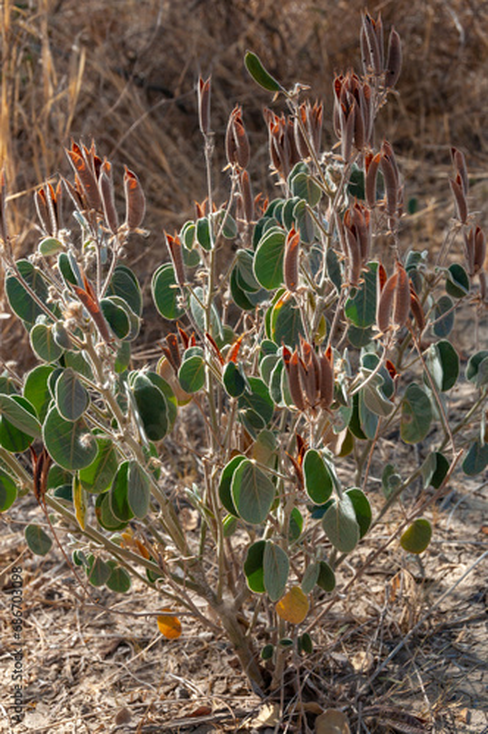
the green round leaf seen at (150, 407) camera depth	27.3 inches
the brown seed pod cluster seen at (94, 191)/the spot at pixel (241, 288) farther from lens	the spot at pixel (241, 288)
depth of the dried seed pod seen at (108, 197)	25.6 inches
depth order the spot at pixel (413, 598) vs the spot at pixel (394, 300) - farther	the spot at pixel (413, 598)
distance from the brown seed pod cluster seen at (94, 191) to the dried seed pod seen at (108, 197)	0.3 inches
